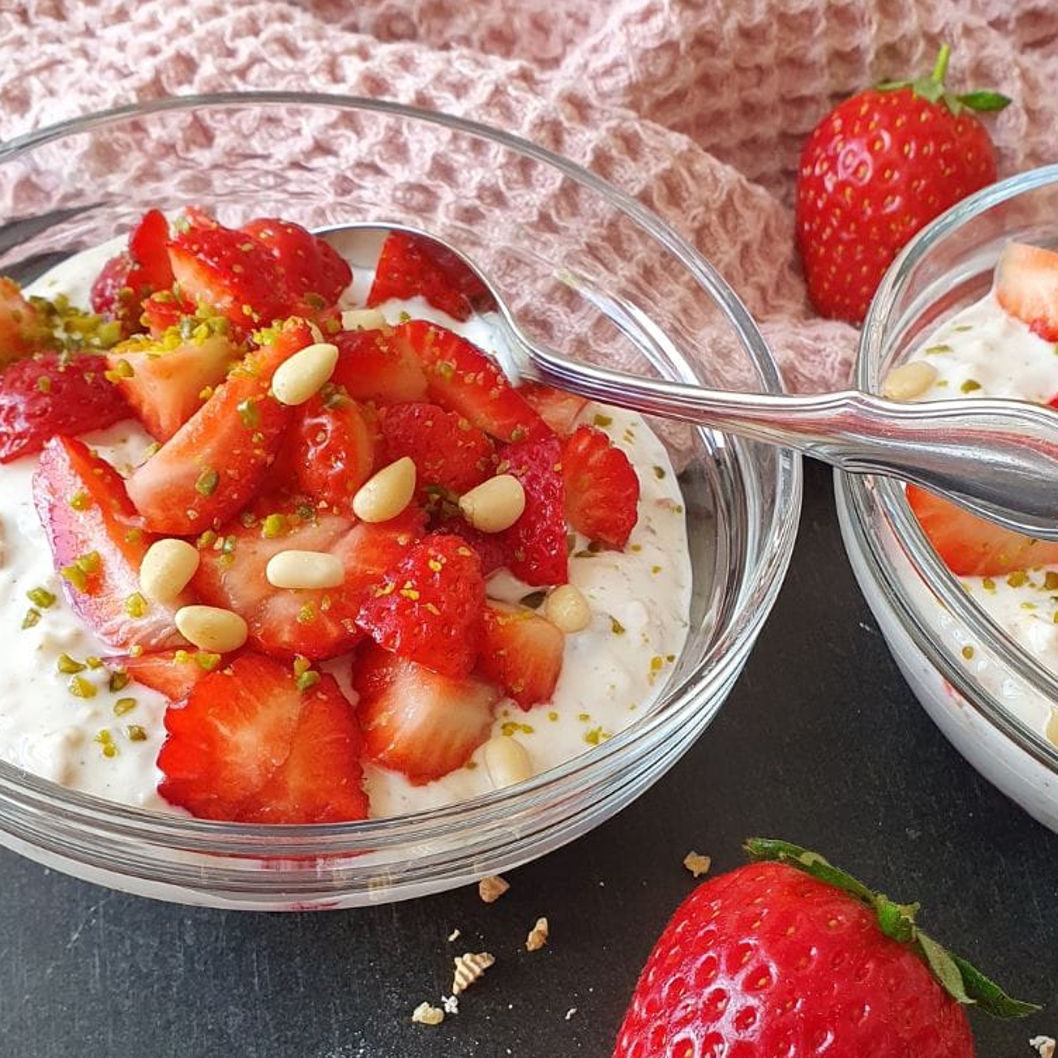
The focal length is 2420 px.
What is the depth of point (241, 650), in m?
0.315
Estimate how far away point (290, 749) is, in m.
0.309
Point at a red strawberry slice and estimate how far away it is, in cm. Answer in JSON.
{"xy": [99, 545], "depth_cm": 32.0}
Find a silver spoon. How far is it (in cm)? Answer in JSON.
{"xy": [844, 424], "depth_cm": 31.7}
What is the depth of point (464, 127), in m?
0.372
